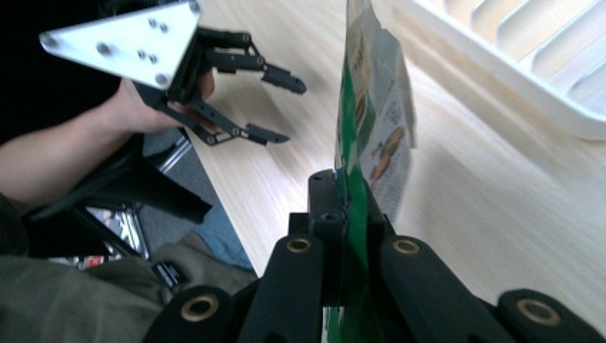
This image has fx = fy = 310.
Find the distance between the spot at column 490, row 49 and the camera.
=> approx. 19.3 cm
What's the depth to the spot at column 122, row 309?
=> approx. 35.0 cm
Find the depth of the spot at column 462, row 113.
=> approx. 24.3 cm
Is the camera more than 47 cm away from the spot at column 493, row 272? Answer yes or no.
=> no
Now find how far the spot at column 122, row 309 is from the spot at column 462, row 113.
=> approx. 40.2 cm
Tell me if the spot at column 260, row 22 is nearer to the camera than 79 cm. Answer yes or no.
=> yes
